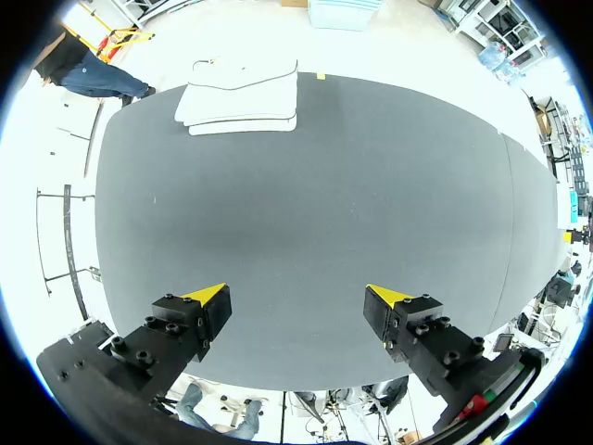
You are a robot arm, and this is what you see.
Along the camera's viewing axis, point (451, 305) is 32.5 cm out.
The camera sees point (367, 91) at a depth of 30.9 cm.
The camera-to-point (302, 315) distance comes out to 32.7 cm.
